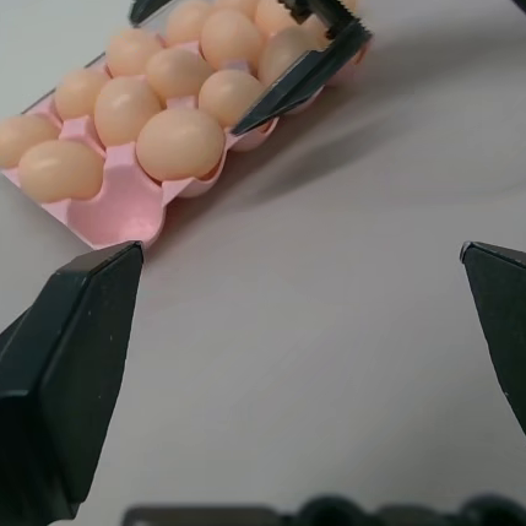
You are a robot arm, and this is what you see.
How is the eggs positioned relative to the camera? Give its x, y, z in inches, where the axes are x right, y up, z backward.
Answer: (-1.6, 1.9, -10.2)
